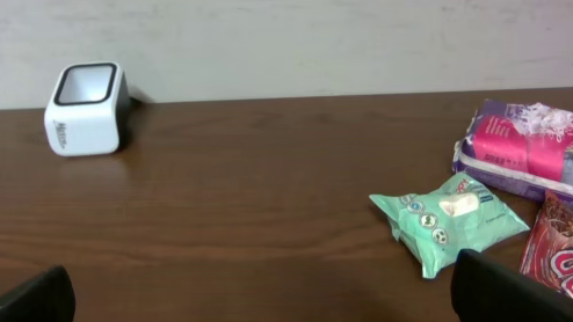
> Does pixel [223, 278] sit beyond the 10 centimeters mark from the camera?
Yes
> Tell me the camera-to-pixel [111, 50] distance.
Roughly 54.5 centimeters
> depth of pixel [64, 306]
Roughly 8.8 centimeters
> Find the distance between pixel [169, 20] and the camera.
Roughly 52.9 centimeters
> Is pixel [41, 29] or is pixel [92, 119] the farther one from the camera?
Pixel [41, 29]
